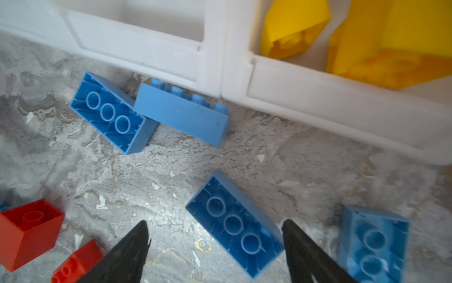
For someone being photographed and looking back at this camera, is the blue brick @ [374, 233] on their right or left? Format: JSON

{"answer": "left"}

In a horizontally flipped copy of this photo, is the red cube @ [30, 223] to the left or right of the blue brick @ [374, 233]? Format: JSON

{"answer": "right"}

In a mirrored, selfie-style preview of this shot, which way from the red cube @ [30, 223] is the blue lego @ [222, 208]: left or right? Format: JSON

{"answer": "left"}

